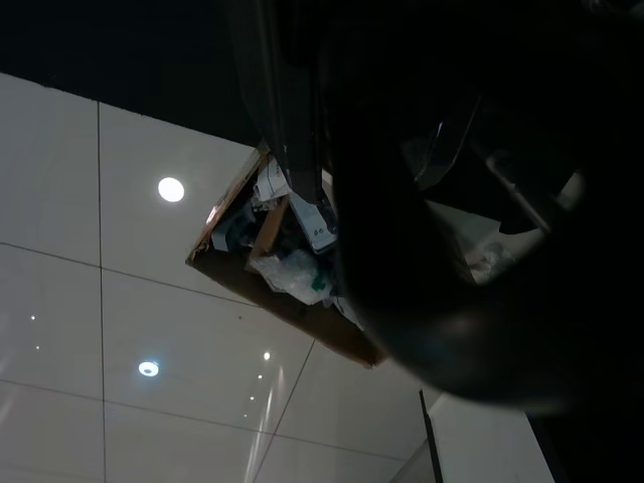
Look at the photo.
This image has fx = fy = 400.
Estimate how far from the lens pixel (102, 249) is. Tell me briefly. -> Pixel (102, 249) has a depth from the camera of 83.8 cm.
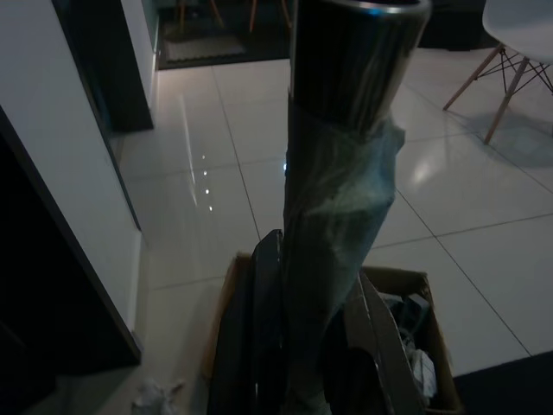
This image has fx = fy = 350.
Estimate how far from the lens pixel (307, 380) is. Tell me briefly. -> Pixel (307, 380) has a depth from the camera of 7.3 cm.
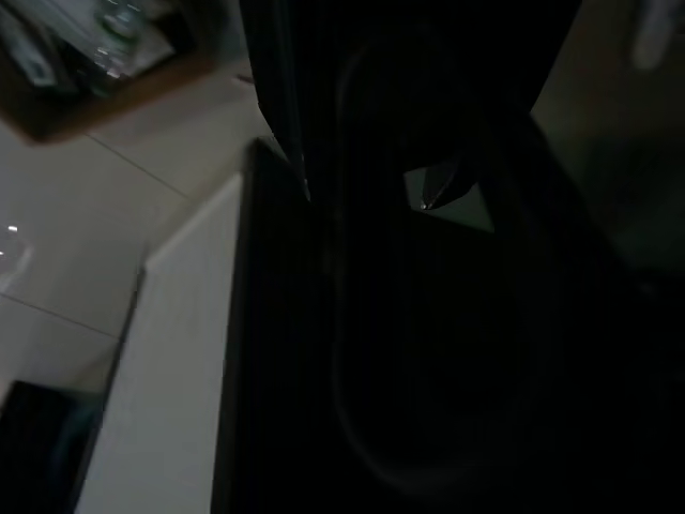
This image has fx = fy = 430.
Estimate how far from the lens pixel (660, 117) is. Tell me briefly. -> Pixel (660, 117) has a depth from the camera of 86.2 cm.
